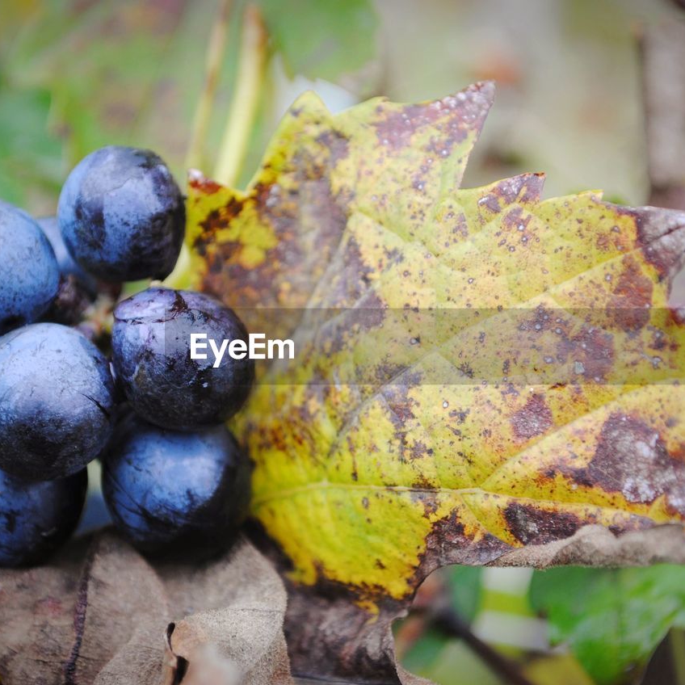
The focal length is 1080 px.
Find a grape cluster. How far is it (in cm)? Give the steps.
Position in the image: (77, 370)
Edge pixels: (24, 212), (142, 550)
Size in the image = sqrt((142 - 24)**2 + (550 - 212)**2) = 358 px
Actual size ~ 3.4 cm
Depth = focal length * actual size / size in the image = 1080 * 3.4 / 358 = 10.3 cm
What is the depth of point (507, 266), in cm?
10.0
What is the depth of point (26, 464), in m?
0.096
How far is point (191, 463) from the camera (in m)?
0.102
